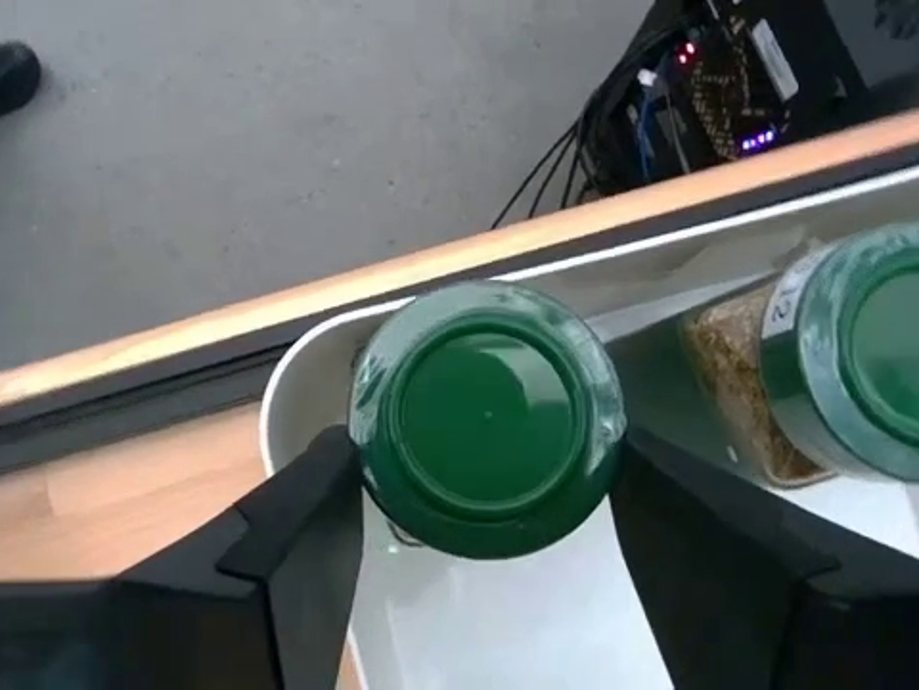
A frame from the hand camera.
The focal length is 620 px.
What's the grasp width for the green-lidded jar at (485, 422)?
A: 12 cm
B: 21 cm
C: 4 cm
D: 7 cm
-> C
